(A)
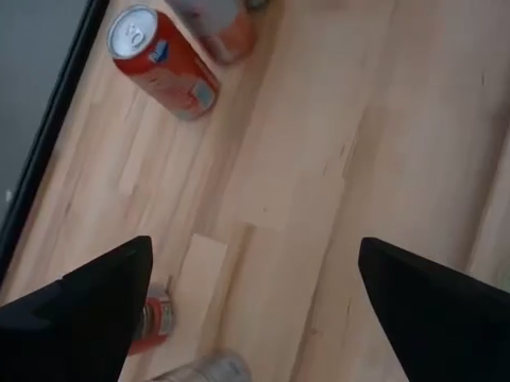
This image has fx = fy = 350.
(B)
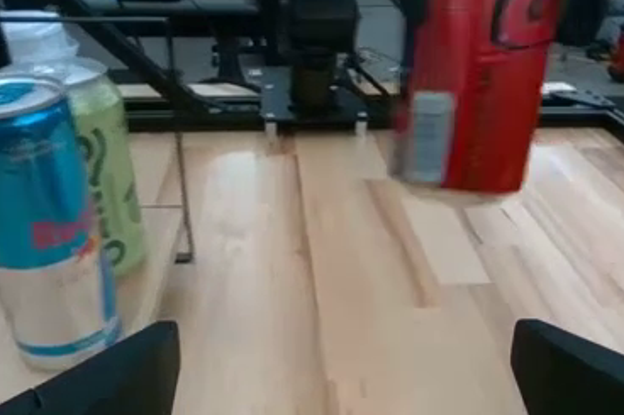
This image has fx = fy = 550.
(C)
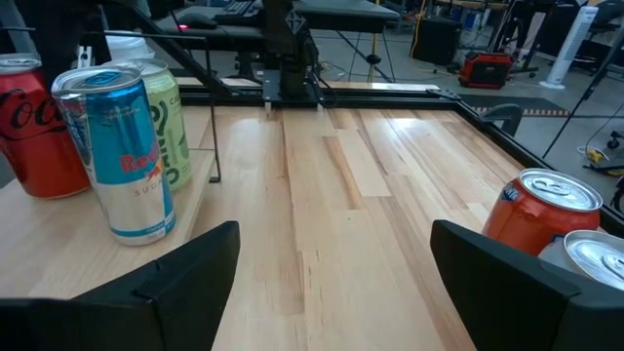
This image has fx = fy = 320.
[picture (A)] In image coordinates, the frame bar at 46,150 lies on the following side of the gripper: left.
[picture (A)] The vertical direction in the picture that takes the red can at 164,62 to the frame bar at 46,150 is down.
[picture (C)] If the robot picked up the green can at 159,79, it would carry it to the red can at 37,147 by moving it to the left in the frame.
